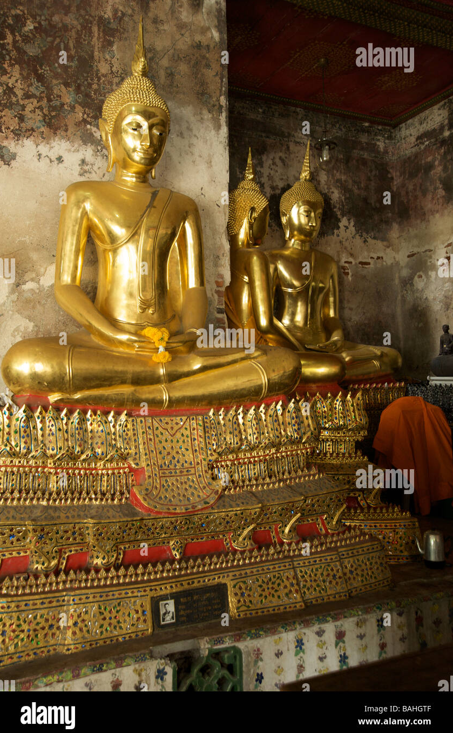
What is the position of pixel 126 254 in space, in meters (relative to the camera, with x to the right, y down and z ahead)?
(-0.55, -0.62, 3.05)

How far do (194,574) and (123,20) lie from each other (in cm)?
330

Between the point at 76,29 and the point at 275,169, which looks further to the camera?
the point at 275,169

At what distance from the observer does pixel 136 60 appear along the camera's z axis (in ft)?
10.3

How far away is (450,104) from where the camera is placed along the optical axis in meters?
5.75

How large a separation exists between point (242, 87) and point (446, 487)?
426 centimetres

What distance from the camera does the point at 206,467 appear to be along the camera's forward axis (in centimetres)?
254

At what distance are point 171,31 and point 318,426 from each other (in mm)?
2728

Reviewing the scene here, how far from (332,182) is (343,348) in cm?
234

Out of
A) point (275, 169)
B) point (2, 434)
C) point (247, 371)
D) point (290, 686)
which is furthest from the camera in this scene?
point (275, 169)

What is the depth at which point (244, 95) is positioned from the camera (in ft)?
18.6

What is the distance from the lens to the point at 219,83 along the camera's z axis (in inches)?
147

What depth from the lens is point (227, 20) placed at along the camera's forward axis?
14.8ft

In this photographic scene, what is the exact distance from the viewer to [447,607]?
8.28ft

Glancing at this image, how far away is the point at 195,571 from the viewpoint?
225 centimetres

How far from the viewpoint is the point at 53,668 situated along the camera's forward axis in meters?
1.82

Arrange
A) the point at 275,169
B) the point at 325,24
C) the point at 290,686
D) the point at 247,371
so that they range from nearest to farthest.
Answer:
the point at 290,686, the point at 247,371, the point at 325,24, the point at 275,169

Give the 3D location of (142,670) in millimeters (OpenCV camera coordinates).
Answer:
(-289, 1048, 1913)

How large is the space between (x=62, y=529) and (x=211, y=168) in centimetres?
255

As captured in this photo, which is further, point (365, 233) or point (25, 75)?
point (365, 233)

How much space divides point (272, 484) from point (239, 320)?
2.05 meters

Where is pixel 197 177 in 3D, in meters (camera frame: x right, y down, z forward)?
(-0.19, -1.25, 3.65)
